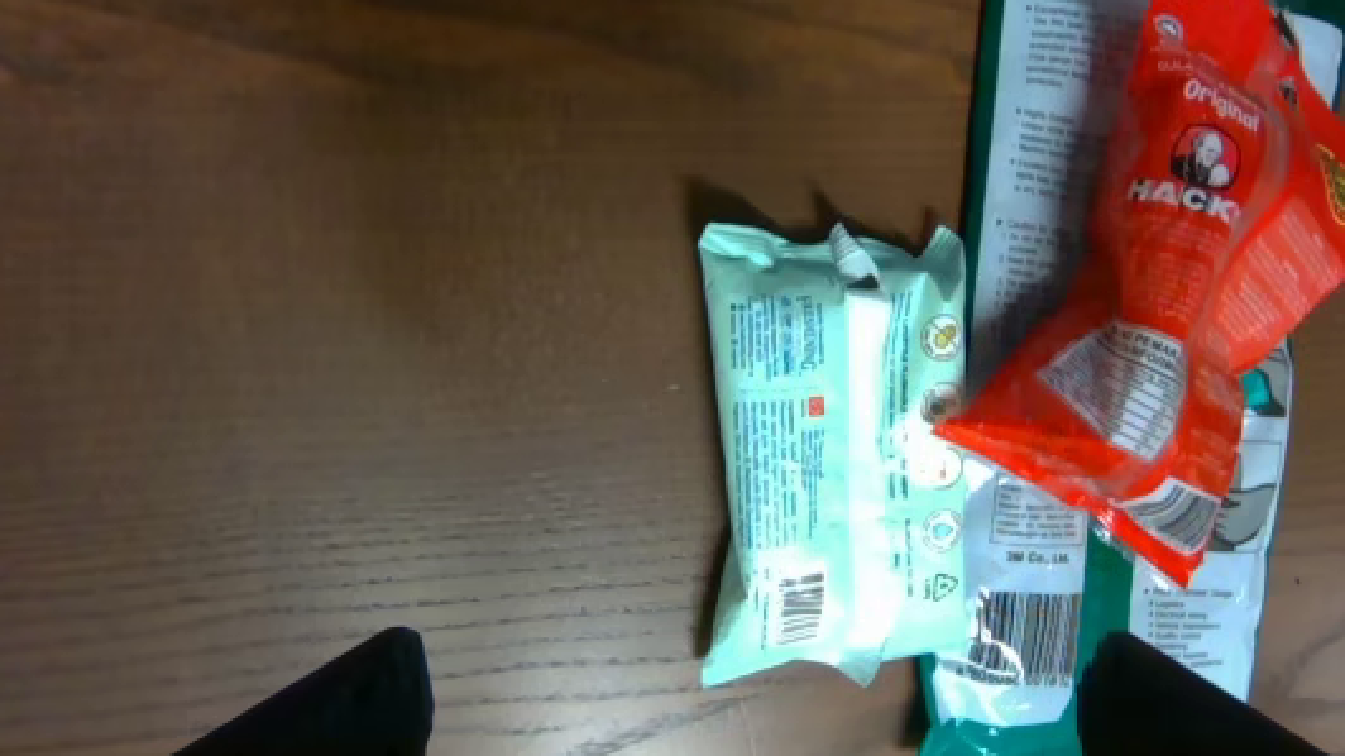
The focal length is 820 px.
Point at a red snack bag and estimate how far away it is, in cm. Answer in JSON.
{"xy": [1245, 203], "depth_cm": 21.2}
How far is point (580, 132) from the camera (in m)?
0.22
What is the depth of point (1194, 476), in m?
0.23
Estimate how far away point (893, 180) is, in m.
0.25
